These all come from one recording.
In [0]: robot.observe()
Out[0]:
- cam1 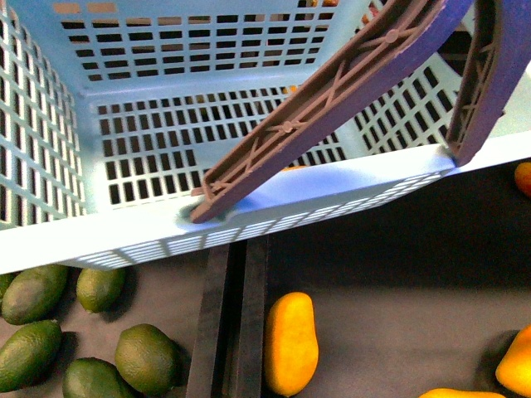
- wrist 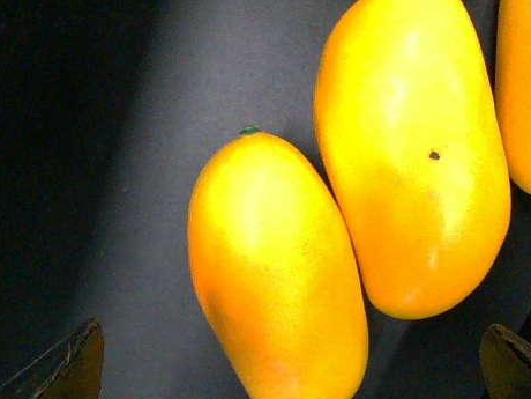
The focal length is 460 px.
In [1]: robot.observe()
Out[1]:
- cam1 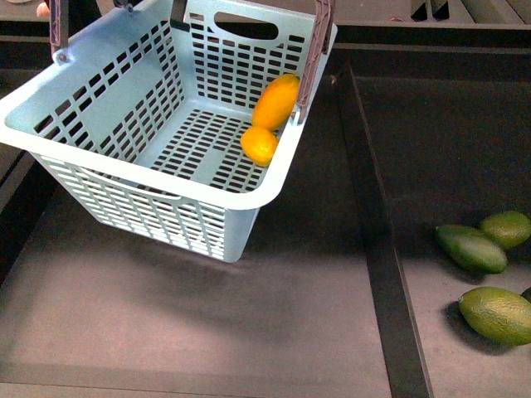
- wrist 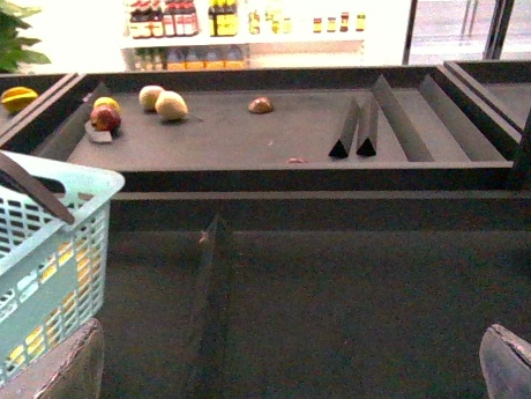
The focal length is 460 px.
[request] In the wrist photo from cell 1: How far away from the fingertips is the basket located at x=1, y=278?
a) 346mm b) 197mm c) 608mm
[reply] a
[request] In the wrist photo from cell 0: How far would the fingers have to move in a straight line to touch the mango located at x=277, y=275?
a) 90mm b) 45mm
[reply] b
